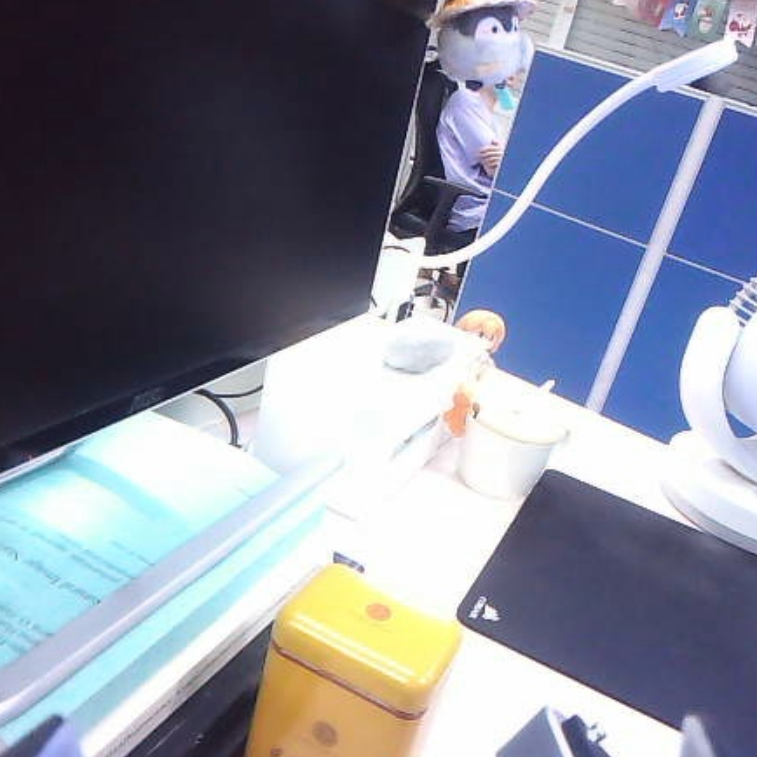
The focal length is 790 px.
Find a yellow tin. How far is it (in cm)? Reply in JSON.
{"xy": [358, 661], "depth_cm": 36.8}
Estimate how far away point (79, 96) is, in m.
0.302
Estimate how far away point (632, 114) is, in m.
2.487
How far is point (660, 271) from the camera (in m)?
2.570
